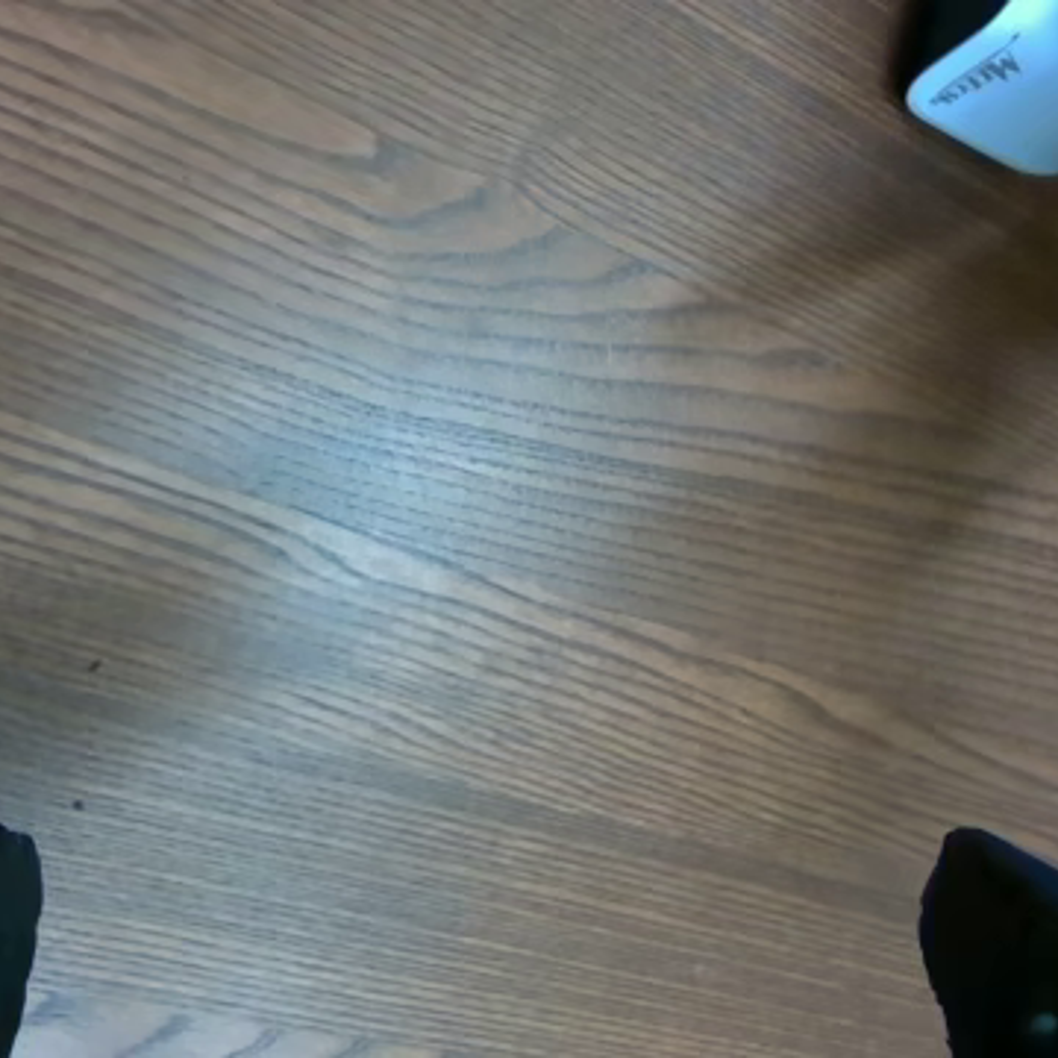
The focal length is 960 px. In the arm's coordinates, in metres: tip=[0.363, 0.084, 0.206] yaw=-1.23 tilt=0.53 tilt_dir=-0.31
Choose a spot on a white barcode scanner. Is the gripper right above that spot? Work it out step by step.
White barcode scanner: pixel (1047, 77)
Spot straight below the gripper: (233, 610)
Gap right in the picture ≈ 0.273 m
Gap up in the picture ≈ 0.186 m
Picture right, in the arm's axes = (cos(yaw), sin(yaw)) = (cos(-1.23), sin(-1.23)) = (0.334, -0.942)
Picture up, in the arm's axes = (-sin(yaw), cos(yaw)) = (0.942, 0.334)
Move = gap right × picture right + gap up × picture up = 0.273 × (0.334, -0.942) + 0.186 × (0.942, 0.334) = (0.266, -0.195) m
Goal = tip + move = (0.363, 0.084) + (0.266, -0.195) = (0.629, -0.111) m
Distance to move = √(0.266² + (-0.195)²) = 0.330 m
Lined up (within 0.02 m)? 0.330 ≥ 0.02, so no
